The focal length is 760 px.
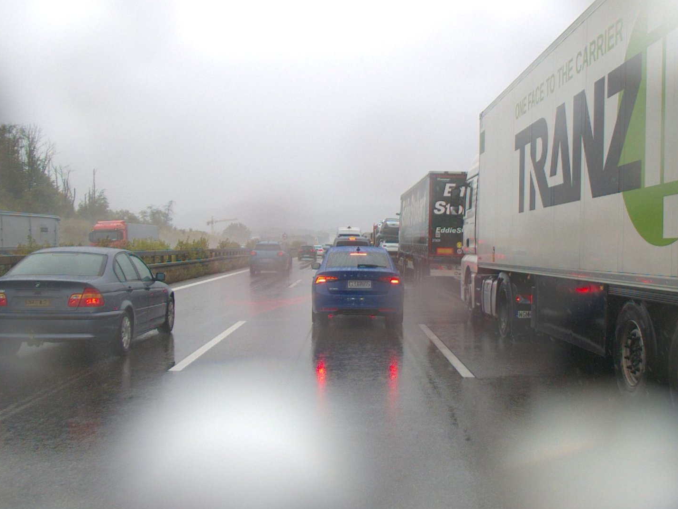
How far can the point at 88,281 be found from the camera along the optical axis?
371 inches

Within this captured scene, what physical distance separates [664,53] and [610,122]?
1.24m

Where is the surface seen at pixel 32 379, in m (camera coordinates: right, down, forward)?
(-3.63, 1.42, 9.24)

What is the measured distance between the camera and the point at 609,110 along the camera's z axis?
7.70 meters

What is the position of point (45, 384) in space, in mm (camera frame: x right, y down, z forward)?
(-3539, 1498, 9386)

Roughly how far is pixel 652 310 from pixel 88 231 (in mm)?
6505

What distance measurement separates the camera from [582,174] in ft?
24.3

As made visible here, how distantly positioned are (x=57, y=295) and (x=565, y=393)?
602 centimetres

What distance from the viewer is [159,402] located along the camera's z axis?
7.47m

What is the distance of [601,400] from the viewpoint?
732 centimetres

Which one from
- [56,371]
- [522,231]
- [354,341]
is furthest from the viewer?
[354,341]

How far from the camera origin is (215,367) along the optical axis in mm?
9668

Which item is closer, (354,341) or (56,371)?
(56,371)

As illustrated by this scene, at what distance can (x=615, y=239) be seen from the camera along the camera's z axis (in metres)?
7.45

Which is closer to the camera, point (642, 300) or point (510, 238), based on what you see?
point (642, 300)

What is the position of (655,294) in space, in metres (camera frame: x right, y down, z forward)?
(2.52, 0.31, 6.01)

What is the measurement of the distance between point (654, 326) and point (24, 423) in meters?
7.04

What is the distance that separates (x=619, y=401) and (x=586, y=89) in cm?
326

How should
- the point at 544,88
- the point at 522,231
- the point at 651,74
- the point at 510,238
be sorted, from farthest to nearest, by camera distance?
1. the point at 510,238
2. the point at 522,231
3. the point at 544,88
4. the point at 651,74

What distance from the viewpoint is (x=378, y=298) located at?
13714 millimetres

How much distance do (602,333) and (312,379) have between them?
678 centimetres

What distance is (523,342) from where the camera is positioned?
12.1m

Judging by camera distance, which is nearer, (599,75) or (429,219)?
(599,75)
